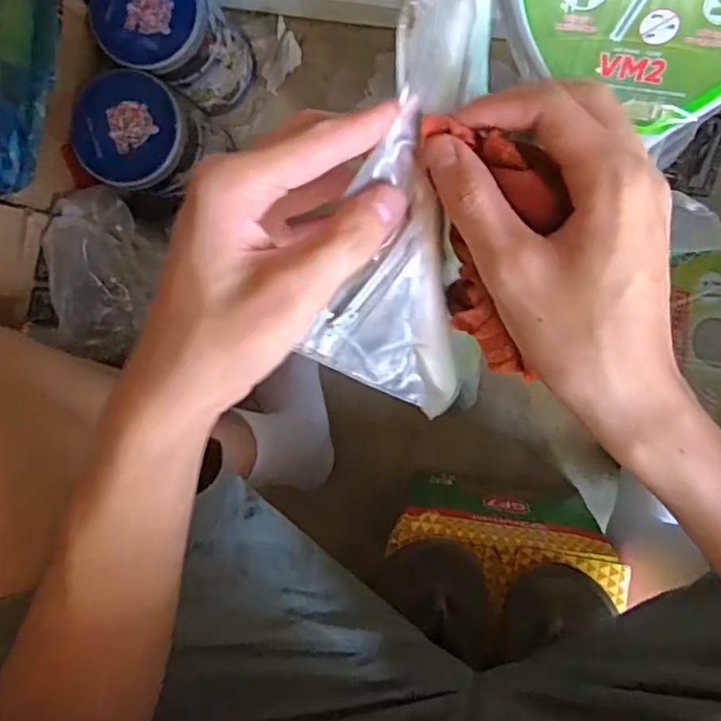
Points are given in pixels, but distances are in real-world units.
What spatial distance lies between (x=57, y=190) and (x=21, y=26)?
0.148 meters

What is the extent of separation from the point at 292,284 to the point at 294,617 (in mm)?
277

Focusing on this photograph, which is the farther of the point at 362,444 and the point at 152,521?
the point at 362,444

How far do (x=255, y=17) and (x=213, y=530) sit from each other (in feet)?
2.100

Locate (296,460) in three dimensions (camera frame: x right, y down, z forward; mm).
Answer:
(-68, 110, 696)

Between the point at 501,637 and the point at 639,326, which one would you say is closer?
the point at 639,326

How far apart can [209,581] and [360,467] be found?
428mm

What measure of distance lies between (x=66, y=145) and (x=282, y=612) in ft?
1.629

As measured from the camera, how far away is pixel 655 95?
453 millimetres

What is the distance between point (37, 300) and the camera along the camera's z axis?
62.2cm

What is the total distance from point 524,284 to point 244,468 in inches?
16.63

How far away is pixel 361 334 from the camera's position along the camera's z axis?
0.889 ft

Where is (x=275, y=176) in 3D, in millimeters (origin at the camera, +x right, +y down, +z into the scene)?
(-31, -69, 228)

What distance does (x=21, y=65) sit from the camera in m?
0.555

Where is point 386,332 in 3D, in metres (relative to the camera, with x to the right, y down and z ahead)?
(0.012, -0.013, 0.274)

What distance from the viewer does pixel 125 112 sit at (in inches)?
24.32

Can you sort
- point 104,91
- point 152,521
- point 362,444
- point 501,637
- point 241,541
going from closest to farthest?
point 152,521 < point 241,541 < point 501,637 < point 104,91 < point 362,444

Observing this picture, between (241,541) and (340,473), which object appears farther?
(340,473)

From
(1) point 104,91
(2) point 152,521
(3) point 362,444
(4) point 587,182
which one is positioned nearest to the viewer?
(4) point 587,182

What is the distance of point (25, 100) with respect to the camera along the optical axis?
0.565 metres

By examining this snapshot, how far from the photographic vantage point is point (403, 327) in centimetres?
27.7

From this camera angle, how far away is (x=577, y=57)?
1.468 ft

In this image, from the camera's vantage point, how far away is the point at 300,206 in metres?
0.275
